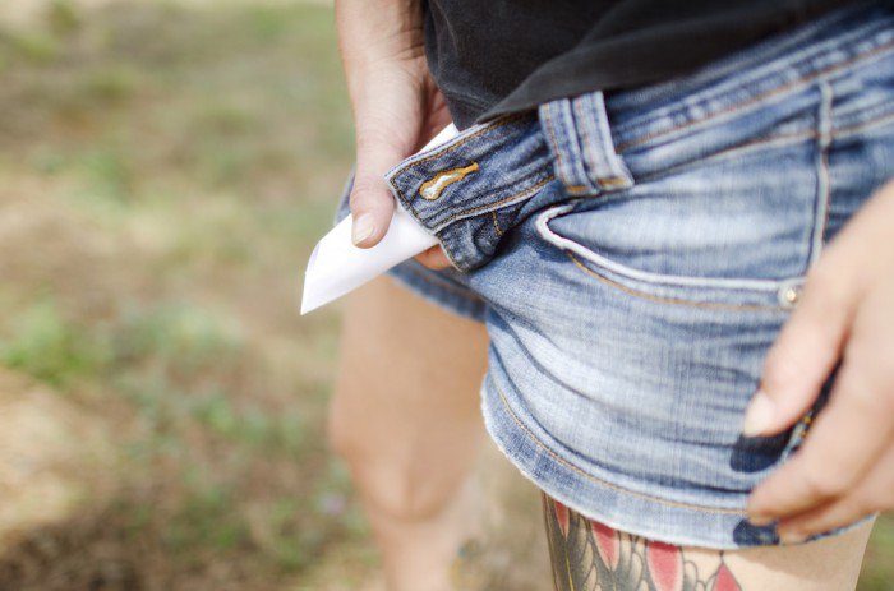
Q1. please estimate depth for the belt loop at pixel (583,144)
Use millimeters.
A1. 614

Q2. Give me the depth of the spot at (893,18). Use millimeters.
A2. 571

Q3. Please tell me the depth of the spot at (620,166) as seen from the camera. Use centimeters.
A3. 60.9

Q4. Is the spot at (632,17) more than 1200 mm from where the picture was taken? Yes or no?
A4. No.

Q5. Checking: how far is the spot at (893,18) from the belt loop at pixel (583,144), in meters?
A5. 0.153

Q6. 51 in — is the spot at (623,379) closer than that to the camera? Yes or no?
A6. Yes.

